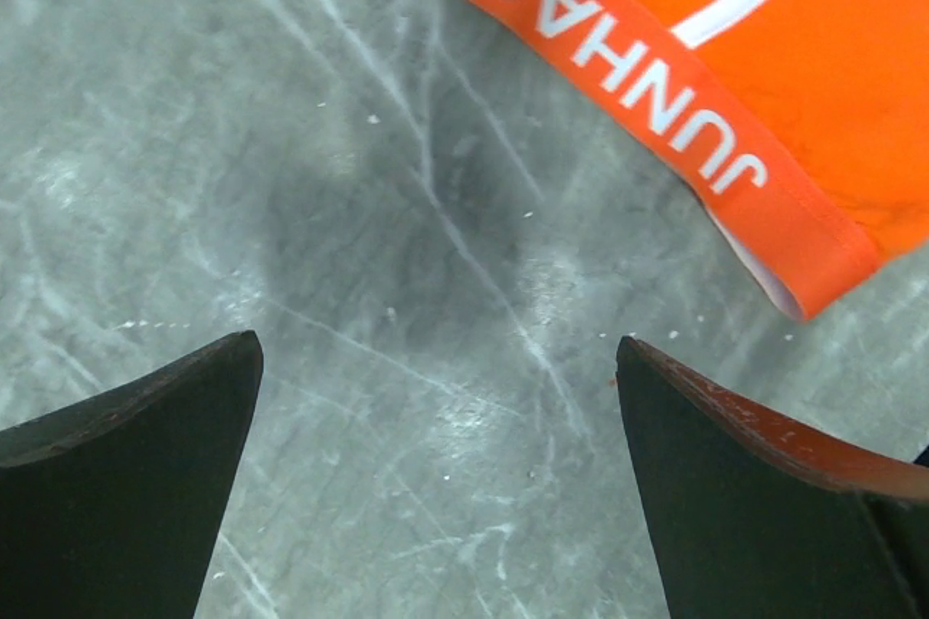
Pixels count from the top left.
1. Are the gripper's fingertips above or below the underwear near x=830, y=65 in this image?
Below.
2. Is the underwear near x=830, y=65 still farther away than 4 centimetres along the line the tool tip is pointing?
Yes.
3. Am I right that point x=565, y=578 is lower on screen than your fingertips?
Yes.
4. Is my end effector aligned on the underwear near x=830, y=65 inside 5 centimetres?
No.
